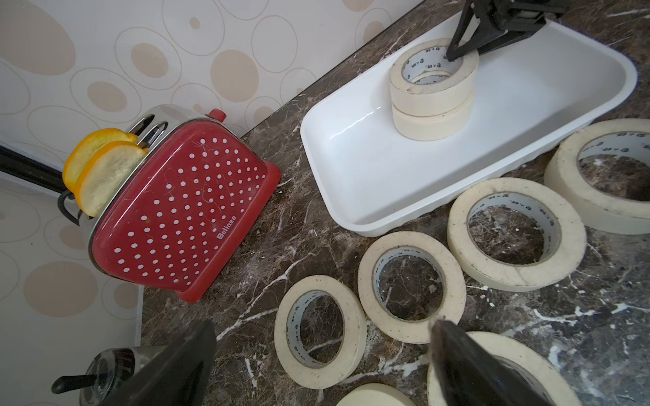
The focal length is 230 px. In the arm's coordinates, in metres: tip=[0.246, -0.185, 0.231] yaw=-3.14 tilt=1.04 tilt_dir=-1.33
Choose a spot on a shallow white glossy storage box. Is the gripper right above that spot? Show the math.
Shallow white glossy storage box: pixel (551, 81)
Going straight down, the gripper lands at: (388, 338)
Gap right in the image ≈ 0.256 m
Gap up in the image ≈ 0.282 m
Image right, in the arm's axes = (cos(yaw), sin(yaw)) = (cos(-3.14), sin(-3.14)) = (-1.000, -0.002)
Image up, in the arm's axes = (-sin(yaw), cos(yaw)) = (0.002, -1.000)
Move = gap right * image right + gap up * image up = 0.256 * (-1.000, -0.002) + 0.282 * (0.002, -1.000) = (-0.255, -0.283) m
Goal = tip + move = (0.246, -0.185) + (-0.255, -0.283) = (-0.009, -0.468) m
Distance to move = sqrt((-0.255)^2 + (-0.283)^2) = 0.381 m
Lined up (within 0.02 m)? 0.381 >= 0.02, so no
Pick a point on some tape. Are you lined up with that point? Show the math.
Tape: pixel (520, 195)
Going straight down, the gripper lands at: (388, 338)
Gap right in the image ≈ 0.164 m
Gap up in the image ≈ 0.129 m
Image right, in the arm's axes = (cos(yaw), sin(yaw)) = (cos(-3.14), sin(-3.14)) = (-1.000, -0.002)
Image up, in the arm's axes = (-sin(yaw), cos(yaw)) = (0.002, -1.000)
Move = gap right * image right + gap up * image up = 0.164 * (-1.000, -0.002) + 0.129 * (0.002, -1.000) = (-0.164, -0.129) m
Goal = tip + move = (0.246, -0.185) + (-0.164, -0.129) = (0.082, -0.314) m
Distance to move = sqrt((-0.164)^2 + (-0.129)^2) = 0.209 m
Lined up (within 0.02 m)? 0.209 >= 0.02, so no
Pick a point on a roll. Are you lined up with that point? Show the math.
Roll: pixel (315, 374)
Going straight down, the gripper lands at: (388, 338)
Gap right in the image ≈ -0.086 m
Gap up in the image ≈ -0.033 m
Image right, in the arm's axes = (cos(yaw), sin(yaw)) = (cos(-3.14), sin(-3.14)) = (-1.000, -0.002)
Image up, in the arm's axes = (-sin(yaw), cos(yaw)) = (0.002, -1.000)
Move = gap right * image right + gap up * image up = -0.086 * (-1.000, -0.002) + (-0.033) * (0.002, -1.000) = (0.086, 0.033) m
Goal = tip + move = (0.246, -0.185) + (0.086, 0.033) = (0.332, -0.152) m
Distance to move = sqrt(0.086^2 + 0.033^2) = 0.092 m
Lined up (within 0.02 m)? 0.092 >= 0.02, so no
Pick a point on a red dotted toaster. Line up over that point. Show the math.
Red dotted toaster: pixel (172, 226)
Going straight down, the gripper lands at: (388, 338)
Gap right in the image ≈ -0.267 m
Gap up in the image ≈ 0.130 m
Image right, in the arm's axes = (cos(yaw), sin(yaw)) = (cos(-3.14), sin(-3.14)) = (-1.000, -0.002)
Image up, in the arm's axes = (-sin(yaw), cos(yaw)) = (0.002, -1.000)
Move = gap right * image right + gap up * image up = -0.267 * (-1.000, -0.002) + 0.130 * (0.002, -1.000) = (0.267, -0.129) m
Goal = tip + move = (0.246, -0.185) + (0.267, -0.129) = (0.513, -0.314) m
Distance to move = sqrt(0.267^2 + (-0.129)^2) = 0.297 m
Already lined up (within 0.02 m)? 0.297 >= 0.02, so no
